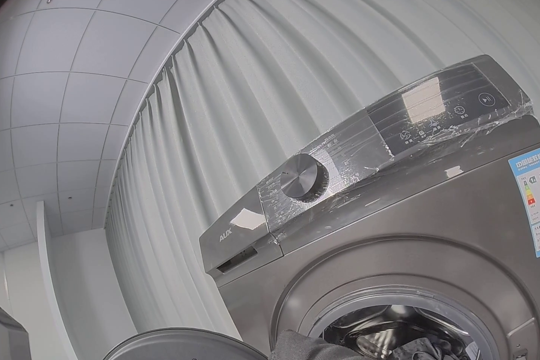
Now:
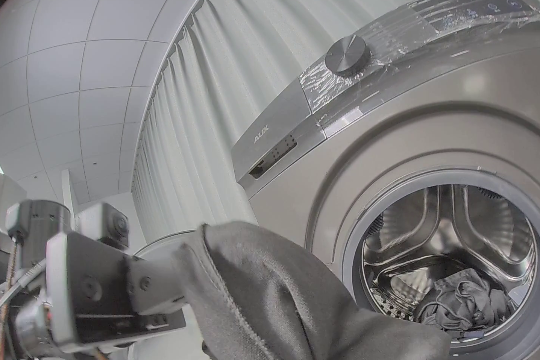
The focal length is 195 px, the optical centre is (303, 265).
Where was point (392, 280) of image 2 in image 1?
[358, 340]
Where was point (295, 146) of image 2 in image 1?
[256, 254]
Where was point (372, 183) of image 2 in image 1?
[325, 295]
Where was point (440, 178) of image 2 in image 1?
[382, 299]
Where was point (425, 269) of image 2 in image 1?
[388, 330]
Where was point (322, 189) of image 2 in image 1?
[282, 295]
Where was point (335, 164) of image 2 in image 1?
[292, 278]
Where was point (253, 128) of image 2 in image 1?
[218, 226]
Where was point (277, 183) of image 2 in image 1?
[242, 282]
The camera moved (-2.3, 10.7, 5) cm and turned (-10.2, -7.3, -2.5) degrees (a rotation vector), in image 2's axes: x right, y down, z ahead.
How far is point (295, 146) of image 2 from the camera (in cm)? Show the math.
Match in image 1: (256, 254)
Lens distortion: too large to triangulate
Estimated depth ~ 27.7 cm
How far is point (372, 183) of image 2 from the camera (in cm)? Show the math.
Match in image 1: (325, 295)
Lens distortion: too large to triangulate
Estimated depth ~ 24.2 cm
